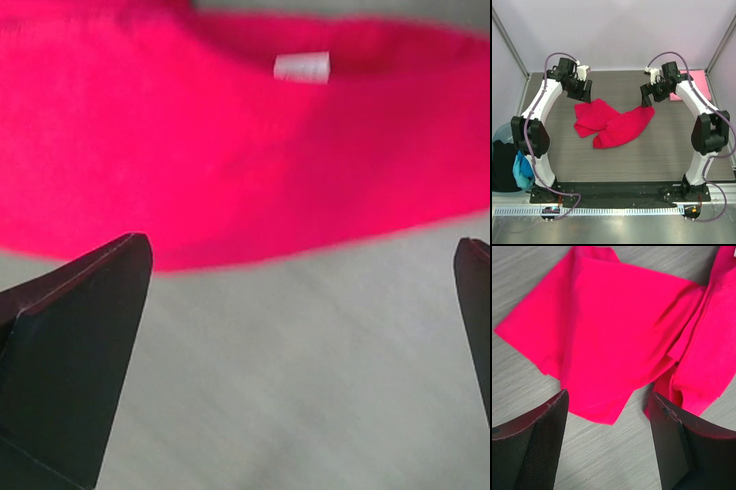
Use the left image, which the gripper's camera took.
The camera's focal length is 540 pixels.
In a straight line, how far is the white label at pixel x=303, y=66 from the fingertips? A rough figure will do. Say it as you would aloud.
Twelve centimetres.

